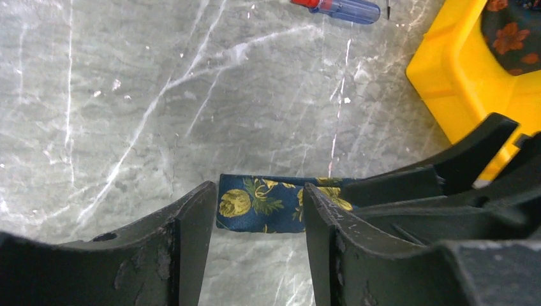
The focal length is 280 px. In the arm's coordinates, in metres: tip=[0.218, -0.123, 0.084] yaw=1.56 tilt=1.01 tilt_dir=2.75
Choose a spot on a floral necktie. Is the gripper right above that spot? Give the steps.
Floral necktie: at (259, 200)
Going straight down, the gripper lands at: (226, 180)
Gap right in the picture: about 0.020 m
Gap up in the picture: about -0.013 m
Picture right, in the arm's axes = (cos(yaw), sin(yaw)) = (cos(1.56), sin(1.56)) = (0.011, 1.000)
Picture up, in the arm's axes = (-sin(yaw), cos(yaw)) = (-1.000, 0.011)
Move = gap right * picture right + gap up * picture up = 0.020 * (0.011, 1.000) + (-0.013) * (-1.000, 0.011) = (0.013, 0.020) m
Goal = tip + move = (0.218, -0.123) + (0.013, 0.020) = (0.231, -0.103) m
Distance to move = sqrt(0.013^2 + 0.020^2) = 0.024 m
Lined up (within 0.02 m)? 0.024 >= 0.02, so no
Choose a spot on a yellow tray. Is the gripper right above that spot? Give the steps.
Yellow tray: at (466, 88)
Going straight down, the gripper lands at: (226, 180)
Gap right in the picture: about 0.239 m
Gap up in the picture: about 0.089 m
Picture right, in the arm's axes = (cos(yaw), sin(yaw)) = (cos(1.56), sin(1.56)) = (0.011, 1.000)
Picture up, in the arm's axes = (-sin(yaw), cos(yaw)) = (-1.000, 0.011)
Move = gap right * picture right + gap up * picture up = 0.239 * (0.011, 1.000) + 0.089 * (-1.000, 0.011) = (-0.086, 0.240) m
Goal = tip + move = (0.218, -0.123) + (-0.086, 0.240) = (0.132, 0.117) m
Distance to move = sqrt((-0.086)^2 + 0.240^2) = 0.255 m
Lined up (within 0.02 m)? 0.255 >= 0.02, so no
